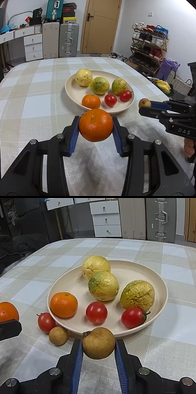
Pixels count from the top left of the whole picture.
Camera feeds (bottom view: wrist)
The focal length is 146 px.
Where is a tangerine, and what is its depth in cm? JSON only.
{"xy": [64, 304], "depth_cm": 20.2}
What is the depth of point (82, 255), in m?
0.411
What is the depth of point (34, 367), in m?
0.168
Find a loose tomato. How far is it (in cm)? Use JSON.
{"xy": [46, 322], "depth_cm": 19.4}
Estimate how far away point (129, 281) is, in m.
0.270
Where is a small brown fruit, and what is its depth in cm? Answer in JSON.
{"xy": [58, 335], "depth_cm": 17.8}
